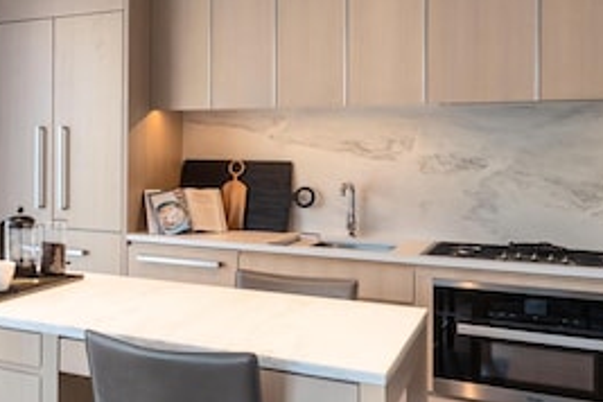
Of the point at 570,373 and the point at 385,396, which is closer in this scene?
the point at 385,396

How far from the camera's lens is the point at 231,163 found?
13.4 feet

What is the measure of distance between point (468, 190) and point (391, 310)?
1680mm

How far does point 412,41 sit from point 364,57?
245 millimetres

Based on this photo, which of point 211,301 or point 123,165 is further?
point 123,165

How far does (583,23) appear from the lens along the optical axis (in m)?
3.18

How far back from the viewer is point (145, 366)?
1572mm

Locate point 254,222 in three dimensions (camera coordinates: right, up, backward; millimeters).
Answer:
(-303, -118, -4001)

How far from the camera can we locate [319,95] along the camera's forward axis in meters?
3.58

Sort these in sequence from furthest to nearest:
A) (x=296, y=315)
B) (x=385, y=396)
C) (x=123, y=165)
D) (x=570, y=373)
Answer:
(x=123, y=165) → (x=570, y=373) → (x=296, y=315) → (x=385, y=396)

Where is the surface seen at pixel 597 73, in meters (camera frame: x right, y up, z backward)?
(1.29, 0.58, -3.19)

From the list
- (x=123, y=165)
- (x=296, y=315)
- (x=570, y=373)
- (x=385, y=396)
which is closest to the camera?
(x=385, y=396)

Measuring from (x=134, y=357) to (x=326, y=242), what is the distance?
2325mm

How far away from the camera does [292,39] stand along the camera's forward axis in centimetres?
361

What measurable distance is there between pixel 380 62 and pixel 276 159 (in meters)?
0.92

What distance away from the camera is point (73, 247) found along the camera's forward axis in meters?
3.84

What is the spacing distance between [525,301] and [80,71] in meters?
2.62

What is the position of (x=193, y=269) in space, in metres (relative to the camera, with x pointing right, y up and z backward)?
(-0.60, -0.36, -3.59)

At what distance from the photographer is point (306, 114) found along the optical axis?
3980mm

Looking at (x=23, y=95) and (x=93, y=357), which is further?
(x=23, y=95)

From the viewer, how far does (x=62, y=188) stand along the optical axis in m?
3.82

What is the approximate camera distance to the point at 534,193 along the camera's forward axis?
363 cm

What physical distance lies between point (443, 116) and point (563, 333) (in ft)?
4.10
